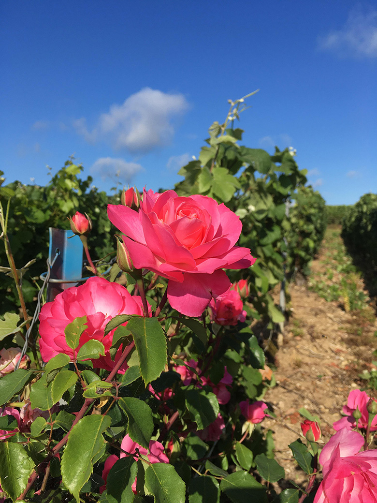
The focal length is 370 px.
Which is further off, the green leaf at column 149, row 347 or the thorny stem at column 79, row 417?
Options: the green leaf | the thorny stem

the thorny stem

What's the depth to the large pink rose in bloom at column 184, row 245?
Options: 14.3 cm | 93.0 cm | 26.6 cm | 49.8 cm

26.6 cm

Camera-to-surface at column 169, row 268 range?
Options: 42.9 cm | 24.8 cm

24.8 cm

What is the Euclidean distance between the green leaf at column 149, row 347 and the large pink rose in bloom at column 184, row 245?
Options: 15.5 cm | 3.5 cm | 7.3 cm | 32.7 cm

7.3 cm

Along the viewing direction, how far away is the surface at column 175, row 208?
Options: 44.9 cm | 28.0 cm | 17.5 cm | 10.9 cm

28.0 cm

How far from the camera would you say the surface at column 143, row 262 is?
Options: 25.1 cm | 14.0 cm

25.1 cm

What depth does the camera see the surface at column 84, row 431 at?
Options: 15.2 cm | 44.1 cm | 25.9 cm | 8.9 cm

25.9 cm

